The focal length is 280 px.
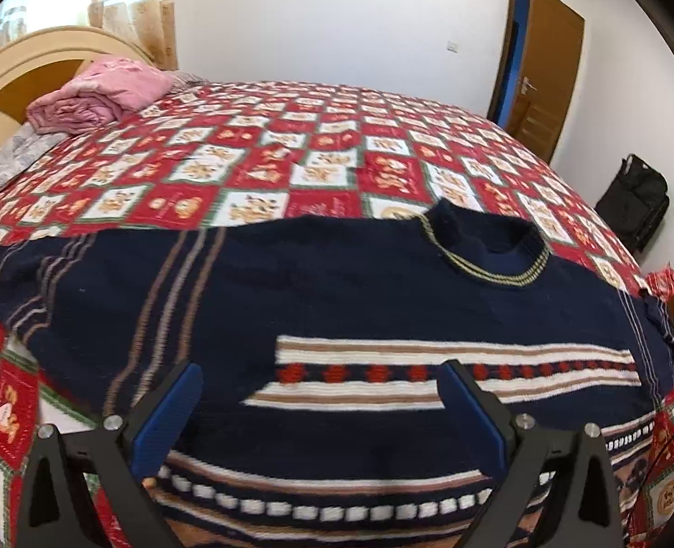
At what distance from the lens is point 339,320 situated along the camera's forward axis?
0.570 feet

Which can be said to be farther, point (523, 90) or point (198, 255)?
point (523, 90)

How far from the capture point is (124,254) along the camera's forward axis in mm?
195

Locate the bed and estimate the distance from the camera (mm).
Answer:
[280, 151], 398 mm

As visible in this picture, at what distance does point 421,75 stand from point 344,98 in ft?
4.38

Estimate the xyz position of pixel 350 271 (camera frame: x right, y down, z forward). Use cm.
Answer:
(0.9, -0.2, 20.1)

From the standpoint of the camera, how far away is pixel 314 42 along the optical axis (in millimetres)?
1407

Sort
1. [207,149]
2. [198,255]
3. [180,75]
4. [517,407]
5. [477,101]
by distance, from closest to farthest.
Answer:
[517,407], [198,255], [207,149], [180,75], [477,101]

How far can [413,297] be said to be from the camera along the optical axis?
0.635 ft

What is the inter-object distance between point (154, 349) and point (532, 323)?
0.28 meters

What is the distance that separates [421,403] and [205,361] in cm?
12.5

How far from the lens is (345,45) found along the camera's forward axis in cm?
144.5

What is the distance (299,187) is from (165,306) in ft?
0.68

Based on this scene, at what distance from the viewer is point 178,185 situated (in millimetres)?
296

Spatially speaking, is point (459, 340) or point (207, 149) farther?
point (207, 149)

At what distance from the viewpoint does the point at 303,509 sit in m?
0.10

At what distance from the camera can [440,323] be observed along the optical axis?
0.598 ft

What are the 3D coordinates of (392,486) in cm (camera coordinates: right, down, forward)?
(2.9, 10.4, 10.8)
